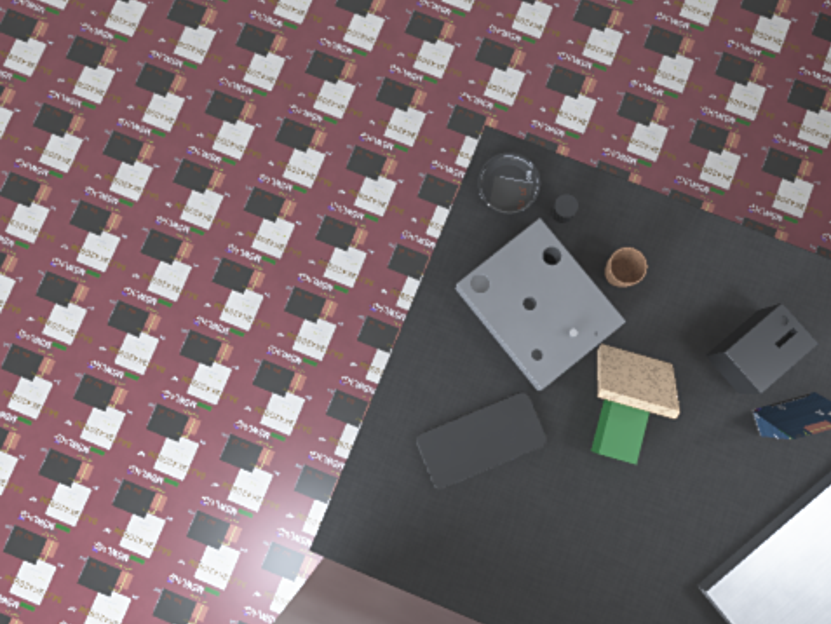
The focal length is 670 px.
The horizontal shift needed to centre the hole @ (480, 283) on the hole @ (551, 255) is 9.8 cm.
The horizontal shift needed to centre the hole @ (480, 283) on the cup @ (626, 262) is 18.9 cm.
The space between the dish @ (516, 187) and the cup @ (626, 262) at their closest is 12.5 cm.
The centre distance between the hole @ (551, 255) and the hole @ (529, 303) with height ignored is 6.8 cm.
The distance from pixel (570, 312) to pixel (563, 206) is 14.2 cm.
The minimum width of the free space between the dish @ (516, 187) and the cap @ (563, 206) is 2.4 cm.
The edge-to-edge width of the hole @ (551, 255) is 2.5 cm.
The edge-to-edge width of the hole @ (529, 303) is 1.7 cm.
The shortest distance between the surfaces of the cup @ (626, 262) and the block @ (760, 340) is 13.3 cm.
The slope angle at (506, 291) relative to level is 0 degrees.
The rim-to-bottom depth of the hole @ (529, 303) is 2.2 cm.
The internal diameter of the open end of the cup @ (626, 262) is 4.5 cm.
